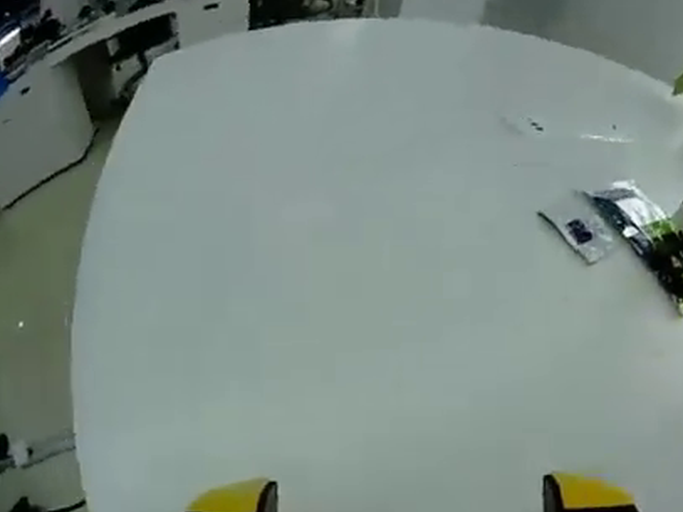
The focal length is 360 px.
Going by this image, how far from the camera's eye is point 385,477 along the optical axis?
0.470ft

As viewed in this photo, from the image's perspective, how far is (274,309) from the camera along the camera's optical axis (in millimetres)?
207

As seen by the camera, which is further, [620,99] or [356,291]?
[620,99]

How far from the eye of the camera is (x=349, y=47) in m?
0.530

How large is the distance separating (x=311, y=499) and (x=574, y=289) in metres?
0.217

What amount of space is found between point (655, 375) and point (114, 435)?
1.162 ft

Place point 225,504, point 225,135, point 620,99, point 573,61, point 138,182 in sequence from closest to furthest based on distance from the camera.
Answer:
1. point 225,504
2. point 138,182
3. point 225,135
4. point 620,99
5. point 573,61

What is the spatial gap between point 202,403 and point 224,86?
0.421m

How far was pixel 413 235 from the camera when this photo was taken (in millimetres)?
241

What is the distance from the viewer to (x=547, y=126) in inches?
14.60

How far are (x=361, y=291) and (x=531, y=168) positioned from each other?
0.722ft

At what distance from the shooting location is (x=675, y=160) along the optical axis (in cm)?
39.0

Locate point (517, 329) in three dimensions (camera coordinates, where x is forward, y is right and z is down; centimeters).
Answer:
(19.2, 10.6, 4.3)

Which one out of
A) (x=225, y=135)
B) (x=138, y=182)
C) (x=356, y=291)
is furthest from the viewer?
(x=225, y=135)

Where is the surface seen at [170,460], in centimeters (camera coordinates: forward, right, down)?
(15.0, -9.7, 10.1)

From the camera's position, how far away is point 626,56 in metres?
1.586

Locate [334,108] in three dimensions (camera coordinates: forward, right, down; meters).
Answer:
(0.368, -0.013, -0.163)

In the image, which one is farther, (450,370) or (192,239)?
(192,239)

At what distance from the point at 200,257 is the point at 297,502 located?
16.8cm

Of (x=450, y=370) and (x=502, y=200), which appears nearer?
(x=450, y=370)

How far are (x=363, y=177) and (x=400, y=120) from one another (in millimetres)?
110

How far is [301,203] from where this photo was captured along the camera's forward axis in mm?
265

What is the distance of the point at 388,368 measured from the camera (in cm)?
18.0
